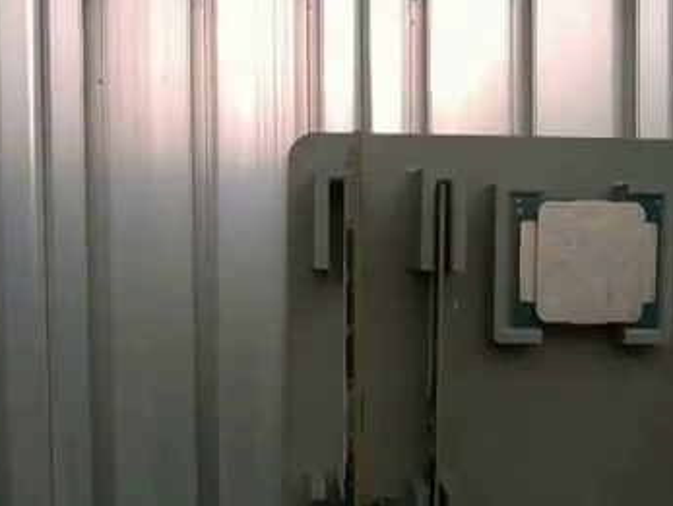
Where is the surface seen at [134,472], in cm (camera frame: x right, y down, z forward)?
(-7.6, 8.2, 28.1)

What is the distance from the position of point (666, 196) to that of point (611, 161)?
2.4 cm

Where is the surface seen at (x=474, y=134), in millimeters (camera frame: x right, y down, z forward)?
(50, -43, 285)

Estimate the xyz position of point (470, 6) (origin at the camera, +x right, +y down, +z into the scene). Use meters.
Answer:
(0.050, -0.092, 0.292)

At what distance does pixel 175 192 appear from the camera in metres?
0.28

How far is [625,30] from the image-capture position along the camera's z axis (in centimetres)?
29.8

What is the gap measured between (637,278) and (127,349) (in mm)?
186

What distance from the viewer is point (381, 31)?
290 millimetres

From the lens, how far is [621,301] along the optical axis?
0.27m

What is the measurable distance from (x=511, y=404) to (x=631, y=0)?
0.528ft

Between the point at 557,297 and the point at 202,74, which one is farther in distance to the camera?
the point at 202,74

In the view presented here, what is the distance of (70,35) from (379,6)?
115 millimetres

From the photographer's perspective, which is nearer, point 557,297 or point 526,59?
point 557,297

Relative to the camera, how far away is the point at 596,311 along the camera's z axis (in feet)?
0.89

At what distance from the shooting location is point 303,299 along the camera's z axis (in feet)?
0.92

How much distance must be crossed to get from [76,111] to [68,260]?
5.5 centimetres

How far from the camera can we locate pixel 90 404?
0.920ft

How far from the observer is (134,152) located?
0.930 ft

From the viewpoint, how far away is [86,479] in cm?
28.0

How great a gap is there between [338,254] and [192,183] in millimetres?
63
